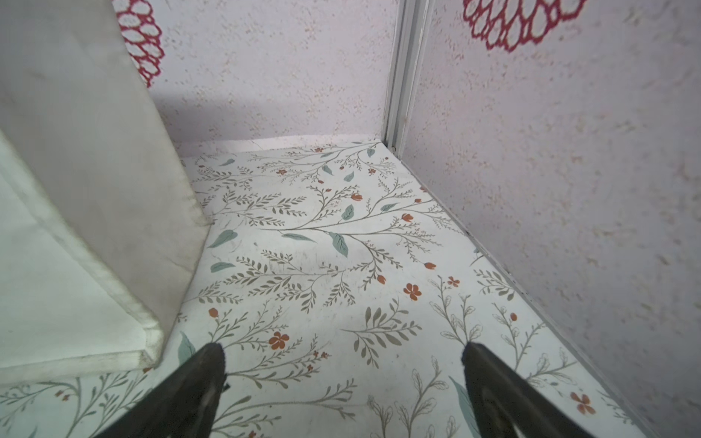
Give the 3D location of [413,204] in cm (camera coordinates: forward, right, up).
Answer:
(34.8, 8.6, 1.9)

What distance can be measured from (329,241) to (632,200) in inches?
10.51

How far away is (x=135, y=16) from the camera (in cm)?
32.8

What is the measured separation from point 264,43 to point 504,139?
372 mm

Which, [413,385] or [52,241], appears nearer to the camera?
[52,241]

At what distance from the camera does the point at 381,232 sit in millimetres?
305

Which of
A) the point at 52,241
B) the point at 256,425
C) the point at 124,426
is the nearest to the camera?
the point at 124,426

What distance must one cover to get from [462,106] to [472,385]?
14.36 inches

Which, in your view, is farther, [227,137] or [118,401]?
[227,137]

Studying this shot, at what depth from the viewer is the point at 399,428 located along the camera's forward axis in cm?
17.3

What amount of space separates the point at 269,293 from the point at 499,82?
345 millimetres

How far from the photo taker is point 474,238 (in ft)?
1.239

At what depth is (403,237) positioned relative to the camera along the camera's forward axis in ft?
0.990

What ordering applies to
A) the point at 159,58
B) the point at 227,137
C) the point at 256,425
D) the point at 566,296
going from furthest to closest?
the point at 227,137
the point at 159,58
the point at 566,296
the point at 256,425

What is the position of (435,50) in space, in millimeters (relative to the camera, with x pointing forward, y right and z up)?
(405, 136, 252)

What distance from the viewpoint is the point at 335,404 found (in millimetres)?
179

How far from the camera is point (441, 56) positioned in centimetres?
39.2

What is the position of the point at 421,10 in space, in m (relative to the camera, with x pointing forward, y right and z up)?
(0.412, 0.115, 0.320)

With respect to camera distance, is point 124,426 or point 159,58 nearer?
point 124,426

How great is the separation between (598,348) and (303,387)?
0.878 feet

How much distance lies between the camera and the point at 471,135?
359 millimetres

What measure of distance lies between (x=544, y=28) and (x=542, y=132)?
0.093 metres

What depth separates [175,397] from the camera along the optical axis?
0.225 feet
